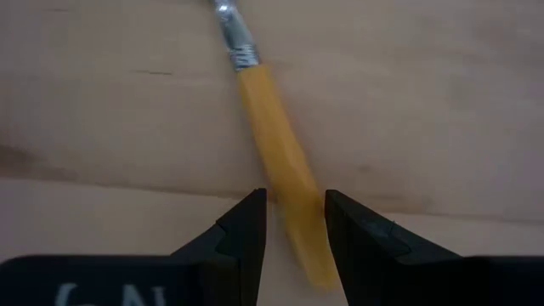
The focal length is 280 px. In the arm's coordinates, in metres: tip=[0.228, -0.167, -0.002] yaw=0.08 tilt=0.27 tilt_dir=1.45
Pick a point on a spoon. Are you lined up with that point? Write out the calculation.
Spoon: at (276, 145)
Going straight down, the gripper lands at: (299, 202)
Gap right in the picture ≈ -0.009 m
Gap up in the picture ≈ 0.023 m
Picture right, in the arm's axes = (cos(yaw), sin(yaw)) = (cos(0.08), sin(0.08)) = (0.997, 0.080)
Picture up, in the arm's axes = (-sin(yaw), cos(yaw)) = (-0.080, 0.997)
Move = gap right × picture right + gap up × picture up = -0.009 × (0.997, 0.080) + 0.023 × (-0.080, 0.997) = (-0.011, 0.022) m
Target = tip + move = (0.228, -0.167) + (-0.011, 0.022) = (0.217, -0.145) m
Distance to move = √((-0.011)² + 0.022²) = 0.025 m
Lined up (within 0.02 m)? 0.025 ≥ 0.02, so no
